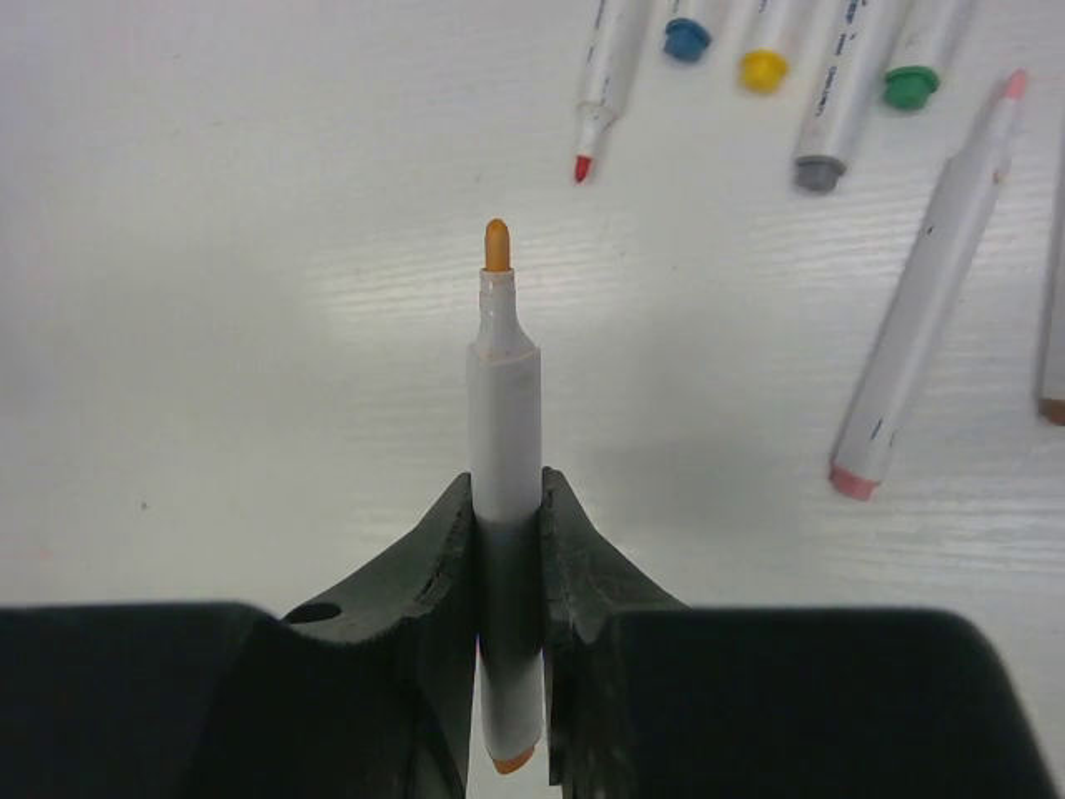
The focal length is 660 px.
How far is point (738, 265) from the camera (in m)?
0.183
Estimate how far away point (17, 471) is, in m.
0.263
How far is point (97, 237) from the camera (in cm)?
23.9
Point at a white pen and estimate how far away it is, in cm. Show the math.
Location: (962, 200)
Endpoints: (846, 493), (1014, 74)
Apparent span = √((1014 − 846)² + (493 − 74)²) = 451 px
Physical span ≈ 11.1 cm
Depth = focal length × physical span ÷ apparent span = 660 × 11.1 ÷ 451 = 16.2 cm
